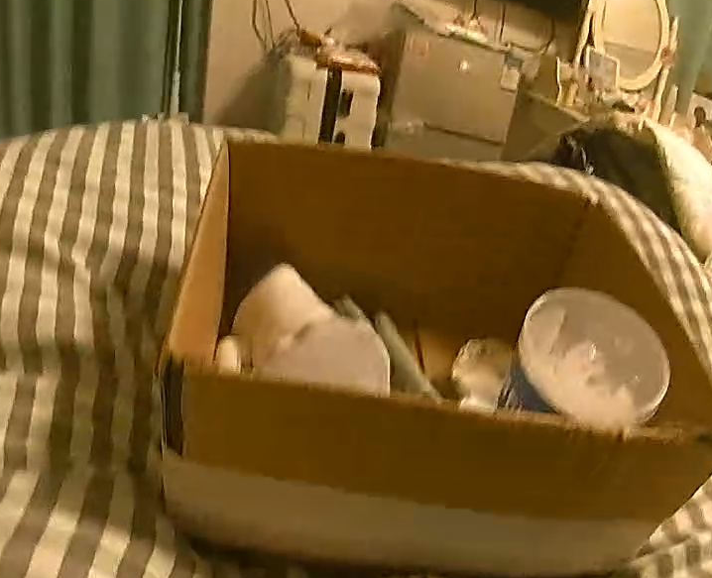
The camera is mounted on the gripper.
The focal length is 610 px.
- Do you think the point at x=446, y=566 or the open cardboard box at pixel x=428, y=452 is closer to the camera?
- The open cardboard box at pixel x=428, y=452 is in front.
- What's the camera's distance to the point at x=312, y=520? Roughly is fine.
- I'd estimate 213 millimeters.
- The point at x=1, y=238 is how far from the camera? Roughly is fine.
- Estimated at 307 millimeters.
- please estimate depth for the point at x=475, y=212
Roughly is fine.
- The camera is 358 millimeters from the point at x=475, y=212.
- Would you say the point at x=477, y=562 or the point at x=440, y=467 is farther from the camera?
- The point at x=477, y=562, I'd say.
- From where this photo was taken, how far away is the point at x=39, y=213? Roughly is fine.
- 331 millimeters, roughly.
